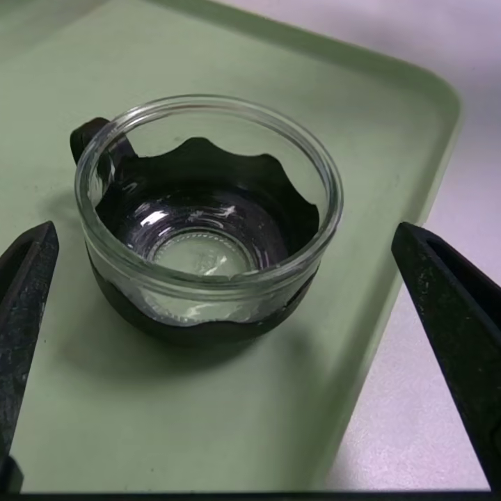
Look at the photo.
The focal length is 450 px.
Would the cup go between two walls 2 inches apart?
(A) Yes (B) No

B

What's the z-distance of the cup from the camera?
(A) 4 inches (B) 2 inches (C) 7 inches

C

